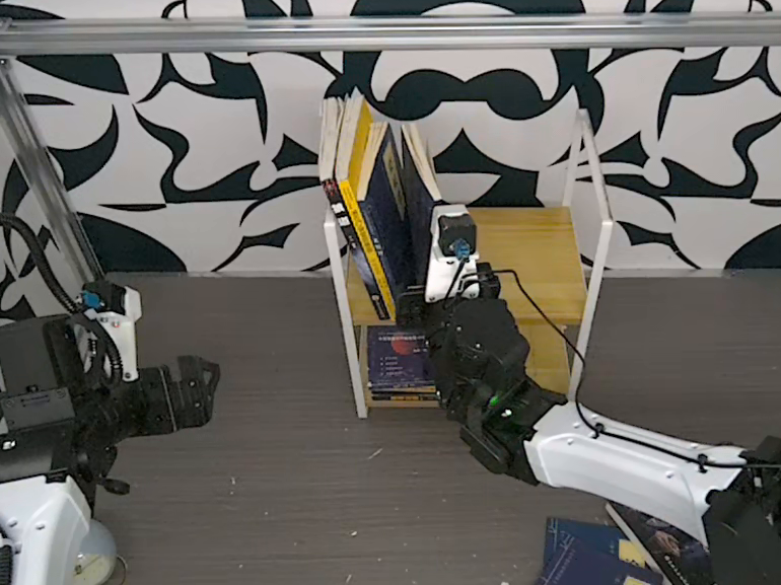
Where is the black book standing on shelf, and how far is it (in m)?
(338, 206), 0.774 m
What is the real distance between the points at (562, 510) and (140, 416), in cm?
52.4
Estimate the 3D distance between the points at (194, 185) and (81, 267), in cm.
25.0
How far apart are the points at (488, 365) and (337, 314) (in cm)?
29.1
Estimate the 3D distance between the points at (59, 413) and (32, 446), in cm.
5.5
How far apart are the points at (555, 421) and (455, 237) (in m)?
0.185
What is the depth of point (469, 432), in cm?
68.4
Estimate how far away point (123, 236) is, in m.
1.235
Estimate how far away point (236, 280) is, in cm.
125.6
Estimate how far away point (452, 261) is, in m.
0.694
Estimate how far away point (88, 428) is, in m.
0.587
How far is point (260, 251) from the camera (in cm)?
124.8
